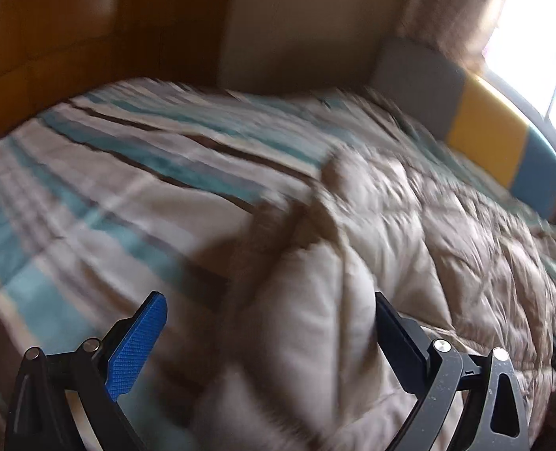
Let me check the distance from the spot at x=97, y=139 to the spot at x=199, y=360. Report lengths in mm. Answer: approx. 340 mm
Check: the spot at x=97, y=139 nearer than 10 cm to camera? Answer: no
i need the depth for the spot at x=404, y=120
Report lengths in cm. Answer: approx. 72 cm
